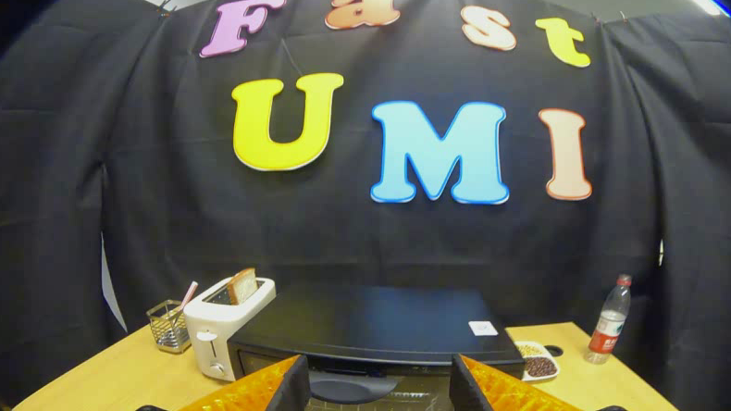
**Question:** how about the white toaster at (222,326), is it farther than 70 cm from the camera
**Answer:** No.

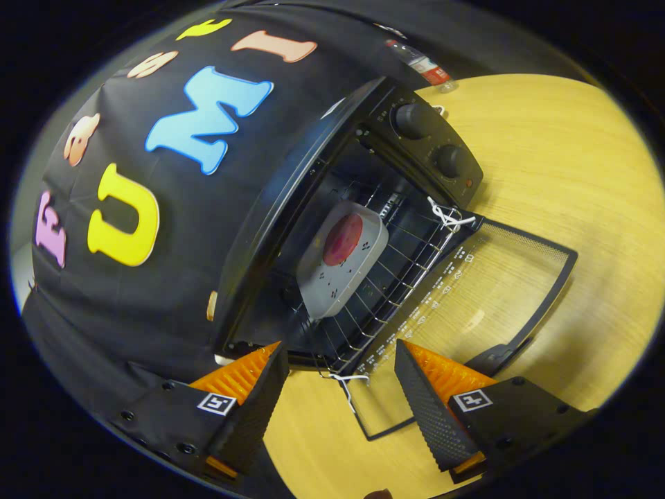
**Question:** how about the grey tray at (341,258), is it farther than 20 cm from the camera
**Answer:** Yes.

